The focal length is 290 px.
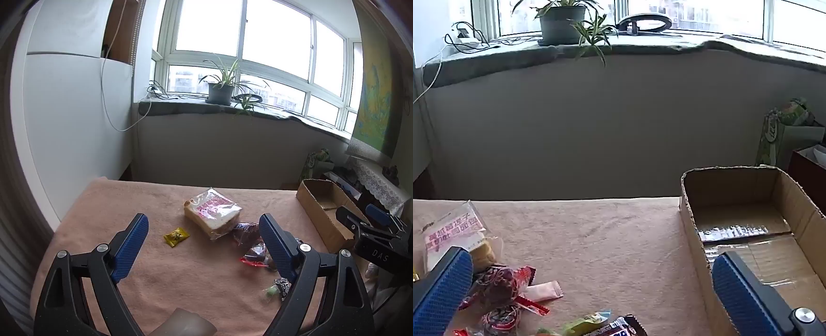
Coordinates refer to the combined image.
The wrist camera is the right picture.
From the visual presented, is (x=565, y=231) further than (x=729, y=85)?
No

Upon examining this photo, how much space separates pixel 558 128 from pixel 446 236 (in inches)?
22.39

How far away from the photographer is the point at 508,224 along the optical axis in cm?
38.9

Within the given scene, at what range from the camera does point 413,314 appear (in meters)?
0.060

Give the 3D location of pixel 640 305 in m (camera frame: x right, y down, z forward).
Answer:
(0.024, 0.143, 0.280)

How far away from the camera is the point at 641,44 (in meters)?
0.748

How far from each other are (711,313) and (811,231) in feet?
0.594

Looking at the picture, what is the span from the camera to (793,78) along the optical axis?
2.676 ft

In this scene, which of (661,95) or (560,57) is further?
(661,95)

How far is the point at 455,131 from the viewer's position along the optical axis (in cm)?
79.7

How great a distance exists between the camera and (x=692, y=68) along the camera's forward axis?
78.4 cm

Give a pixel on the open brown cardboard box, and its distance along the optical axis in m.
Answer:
[825,243], 0.283 m

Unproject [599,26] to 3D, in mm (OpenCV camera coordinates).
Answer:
(-40, -336, 633)

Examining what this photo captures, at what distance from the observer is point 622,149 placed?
2.887ft

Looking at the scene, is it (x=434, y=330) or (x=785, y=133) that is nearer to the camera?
(x=434, y=330)

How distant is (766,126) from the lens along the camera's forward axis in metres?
0.873

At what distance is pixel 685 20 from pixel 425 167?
4.730ft

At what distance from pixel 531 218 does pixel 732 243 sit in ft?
0.919
